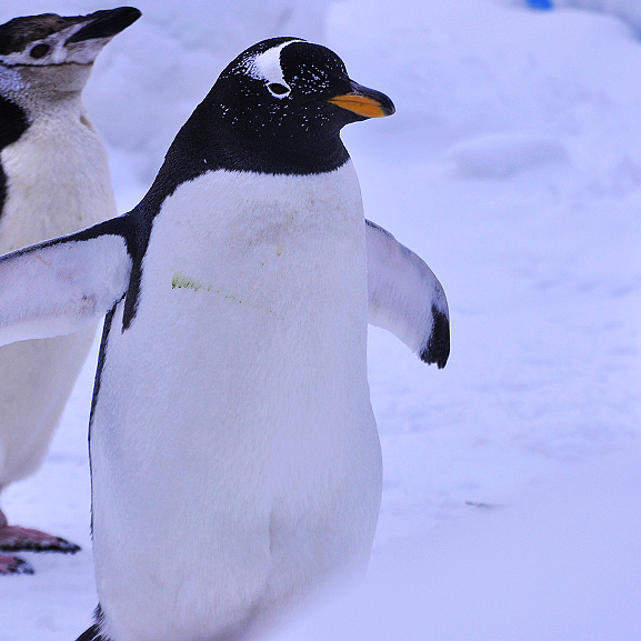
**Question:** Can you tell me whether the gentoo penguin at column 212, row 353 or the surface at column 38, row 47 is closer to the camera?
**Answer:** The gentoo penguin at column 212, row 353

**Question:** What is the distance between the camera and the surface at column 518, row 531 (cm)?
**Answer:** 97.2 cm

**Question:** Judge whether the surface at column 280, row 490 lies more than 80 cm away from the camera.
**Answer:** Yes

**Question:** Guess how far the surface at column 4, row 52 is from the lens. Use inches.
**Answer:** 69.2 in

